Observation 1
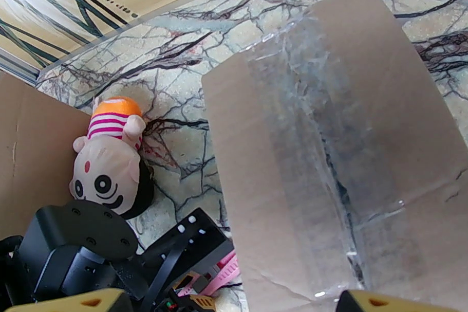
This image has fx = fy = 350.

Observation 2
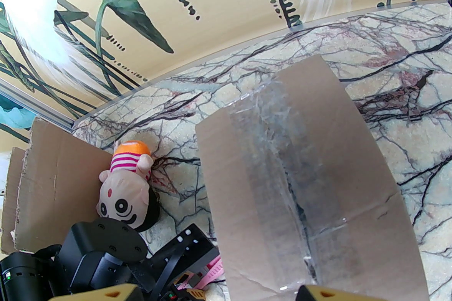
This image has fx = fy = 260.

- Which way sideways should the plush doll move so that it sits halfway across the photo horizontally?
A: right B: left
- A
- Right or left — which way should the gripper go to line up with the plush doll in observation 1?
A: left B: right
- A
